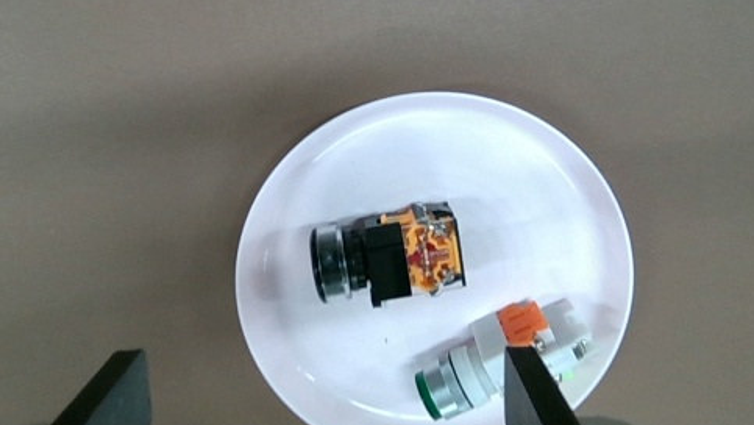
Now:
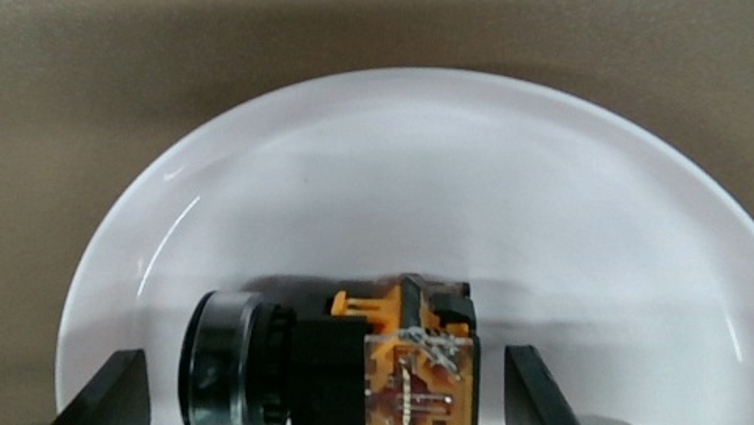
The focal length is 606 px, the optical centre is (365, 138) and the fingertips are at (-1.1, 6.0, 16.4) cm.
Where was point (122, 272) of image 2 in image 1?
[265, 227]
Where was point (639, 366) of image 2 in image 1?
[539, 228]
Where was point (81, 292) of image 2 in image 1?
[246, 241]
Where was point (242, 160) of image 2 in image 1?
[318, 157]
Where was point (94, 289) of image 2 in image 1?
[252, 238]
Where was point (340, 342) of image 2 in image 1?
[388, 235]
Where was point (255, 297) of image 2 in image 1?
[339, 226]
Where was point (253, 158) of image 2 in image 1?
[324, 155]
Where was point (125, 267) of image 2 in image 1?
[266, 224]
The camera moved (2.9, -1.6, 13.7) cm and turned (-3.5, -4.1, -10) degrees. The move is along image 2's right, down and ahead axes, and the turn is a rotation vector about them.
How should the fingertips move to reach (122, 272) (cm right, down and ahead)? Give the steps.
Match in image 1: (265, 227)
Lens distortion: small
With the camera's turn undone = (265, 227) rotated by (3.5, 4.1, 10) degrees = (299, 174)
Shift in x = 299 - 122 = 177 px
Pixels from centre = 299 - 365 = -66 px
Depth = (focal length × move right - pixels from centre × move ahead) / shift = (606 × 2.9 - (-66) × 13.7) / 177 = (1757.4 - (-904.2)) / 177 = 2661.6 / 177 = 15.0 cm
Right of the camera = (x - centre x) × depth / focal length = (122 - 365) × 15.0 / 606 = -6.0 cm
Down from the camera = (y - centre y) × depth / focal length = (272 - 138) × 15.0 / 606 = 3.3 cm
From the fingertips = (right, down, depth) - fingertips = (-6.0, 3.3, 15.0) - (-1.1, 6.0, 16.4) = (-4.9, -2.7, -1.4) cm
Is that point where the fingertips would close? no
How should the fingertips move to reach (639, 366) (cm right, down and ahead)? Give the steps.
Match in image 1: (539, 228)
Lens distortion: small
With the camera's turn undone = (539, 228) rotated by (3.5, 4.1, 10) degrees = (570, 225)
Shift in y = 225 - 366 = -141 px
Pixels from centre = 225 - 138 = 87 px
Depth = (focal length × move down - pixels from centre × move ahead) / shift = (606 × (-1.6) - 87 × 13.7) / (-141) = (-969.6 - 1191.9) / (-141) = -2161.5 / (-141) = 15.3 cm
Right of the camera = (x - centre x) × depth / focal length = (639 - 365) × 15.3 / 606 = 6.9 cm
Down from the camera = (y - centre y) × depth / focal length = (366 - 138) × 15.3 / 606 = 5.8 cm
From the fingertips = (right, down, depth) - fingertips = (6.9, 5.8, 15.3) - (-1.1, 6.0, 16.4) = (8.0, -0.2, -1.1) cm
Is that point where the fingertips would close? no
